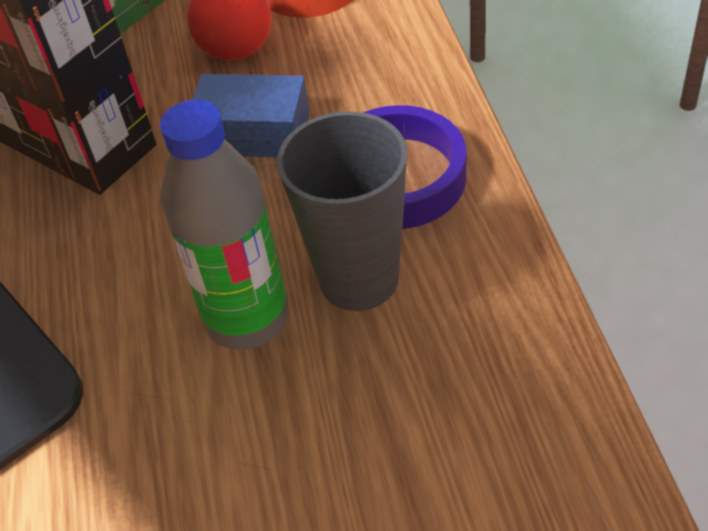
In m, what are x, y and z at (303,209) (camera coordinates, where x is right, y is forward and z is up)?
(-0.027, 0.544, 0.030)

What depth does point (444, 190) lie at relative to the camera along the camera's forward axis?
2.114 feet

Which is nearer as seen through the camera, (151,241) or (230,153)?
(230,153)

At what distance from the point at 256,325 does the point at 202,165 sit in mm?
122

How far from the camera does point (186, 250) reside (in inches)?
21.34

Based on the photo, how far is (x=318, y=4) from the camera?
31.51 inches

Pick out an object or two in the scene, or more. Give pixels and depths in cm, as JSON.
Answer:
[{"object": "block", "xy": [257, 109], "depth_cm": 69.2}, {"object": "bottle", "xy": [221, 229], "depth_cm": 52.4}]

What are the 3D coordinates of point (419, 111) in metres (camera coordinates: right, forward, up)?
(0.045, 0.691, 0.106)

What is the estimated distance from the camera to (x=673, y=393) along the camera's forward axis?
1.36m

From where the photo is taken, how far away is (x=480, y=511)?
52.5 centimetres

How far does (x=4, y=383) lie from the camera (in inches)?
23.37

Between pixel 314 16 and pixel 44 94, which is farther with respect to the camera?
pixel 314 16

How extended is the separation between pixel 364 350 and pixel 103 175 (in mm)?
232

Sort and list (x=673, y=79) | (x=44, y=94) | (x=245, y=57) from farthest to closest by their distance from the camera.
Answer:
1. (x=673, y=79)
2. (x=245, y=57)
3. (x=44, y=94)

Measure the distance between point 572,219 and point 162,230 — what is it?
1.01 metres

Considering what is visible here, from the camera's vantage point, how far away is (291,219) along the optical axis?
2.199ft

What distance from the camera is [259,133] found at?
2.273 feet

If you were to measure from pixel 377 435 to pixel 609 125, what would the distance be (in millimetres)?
1254
